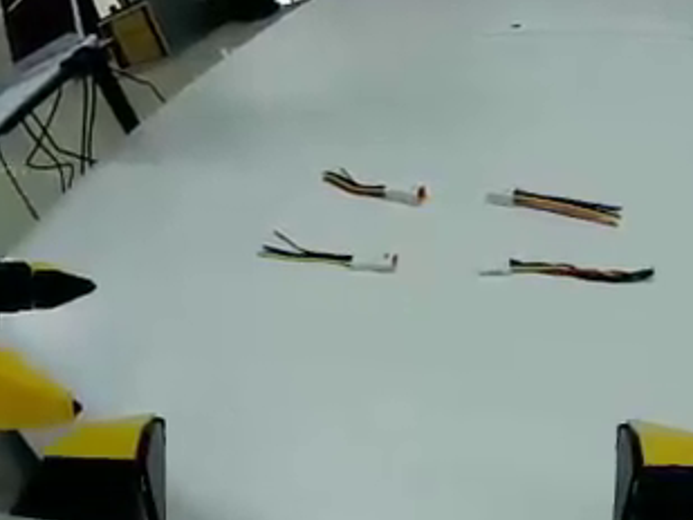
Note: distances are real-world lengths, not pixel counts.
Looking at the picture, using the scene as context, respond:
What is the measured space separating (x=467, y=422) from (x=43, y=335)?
1.121ft

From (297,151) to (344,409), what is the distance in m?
0.257

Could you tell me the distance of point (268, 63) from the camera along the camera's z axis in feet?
2.100

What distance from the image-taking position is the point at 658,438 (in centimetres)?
8.8

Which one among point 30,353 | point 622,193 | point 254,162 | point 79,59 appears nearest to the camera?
point 622,193

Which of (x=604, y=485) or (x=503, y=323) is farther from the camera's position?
(x=503, y=323)

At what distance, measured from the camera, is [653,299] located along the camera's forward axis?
0.197 metres

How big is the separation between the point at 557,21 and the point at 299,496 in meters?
0.536

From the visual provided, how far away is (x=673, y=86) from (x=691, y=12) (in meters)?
0.224

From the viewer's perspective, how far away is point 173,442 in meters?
0.231

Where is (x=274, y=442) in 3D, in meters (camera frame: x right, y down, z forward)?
(-0.035, 0.088, 0.215)

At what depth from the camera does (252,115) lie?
508mm

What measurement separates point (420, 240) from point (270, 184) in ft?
0.518

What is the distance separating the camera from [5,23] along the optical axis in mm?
631

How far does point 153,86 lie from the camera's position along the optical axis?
12.181 ft

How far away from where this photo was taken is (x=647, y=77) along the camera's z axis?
32.8 cm

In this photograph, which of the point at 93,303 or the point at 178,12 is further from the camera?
the point at 178,12

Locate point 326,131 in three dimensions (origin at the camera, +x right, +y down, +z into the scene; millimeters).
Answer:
(-19, -118, 423)

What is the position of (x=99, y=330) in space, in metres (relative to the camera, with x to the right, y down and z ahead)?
(-0.185, 0.056, 0.320)

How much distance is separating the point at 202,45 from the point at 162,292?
15.676 feet

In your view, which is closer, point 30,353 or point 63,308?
point 30,353

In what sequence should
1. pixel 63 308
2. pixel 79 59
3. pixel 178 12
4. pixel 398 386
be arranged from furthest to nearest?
pixel 178 12
pixel 79 59
pixel 63 308
pixel 398 386

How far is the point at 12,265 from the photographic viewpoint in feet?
0.787
